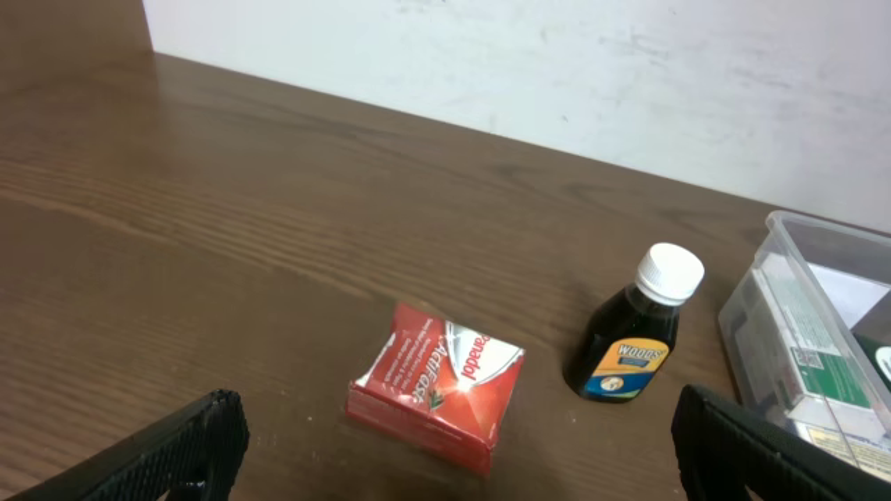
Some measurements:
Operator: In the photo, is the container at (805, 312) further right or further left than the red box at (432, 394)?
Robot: right
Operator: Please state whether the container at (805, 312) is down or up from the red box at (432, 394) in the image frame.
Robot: up
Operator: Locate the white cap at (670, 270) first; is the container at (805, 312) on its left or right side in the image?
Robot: right
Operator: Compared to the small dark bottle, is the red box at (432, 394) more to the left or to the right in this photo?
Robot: left
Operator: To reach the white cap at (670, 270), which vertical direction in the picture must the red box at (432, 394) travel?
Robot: up
